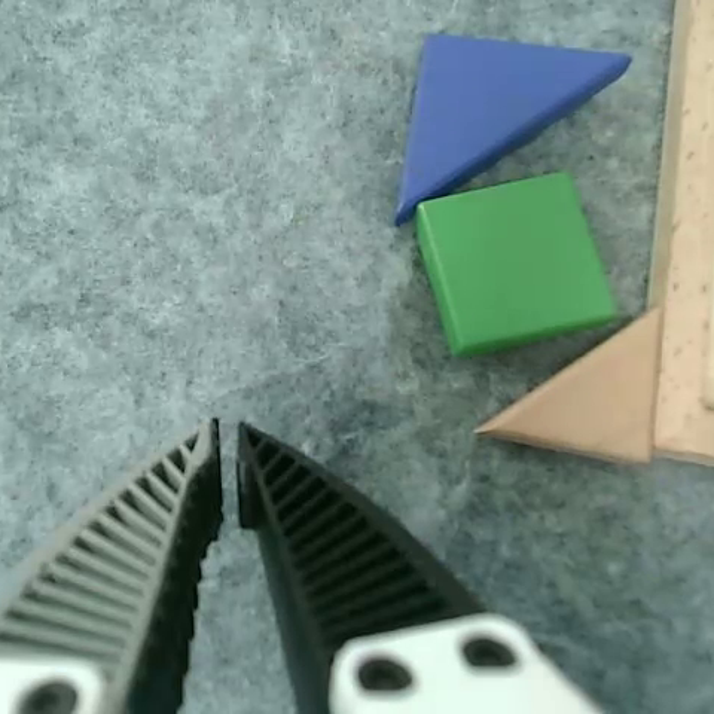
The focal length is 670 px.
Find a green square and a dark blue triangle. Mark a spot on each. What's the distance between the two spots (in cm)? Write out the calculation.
Green square: at (515, 264), depth: about 14.6 cm
Dark blue triangle: at (494, 104), depth: about 15.5 cm
Offset in the image plane: about 3.8 cm
Depth offset = 15.5 - 14.6 = 0.9 cm
Straight-line distance = sqrt(offset in the image plane^2 + depth offset^2) = sqrt(3.8^2 + 0.9^2) = 3.9 cm
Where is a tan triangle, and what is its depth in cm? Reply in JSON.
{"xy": [591, 406], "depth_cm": 13.9}
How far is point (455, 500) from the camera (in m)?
0.14
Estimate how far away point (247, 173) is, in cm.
16.4
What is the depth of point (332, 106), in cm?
16.7
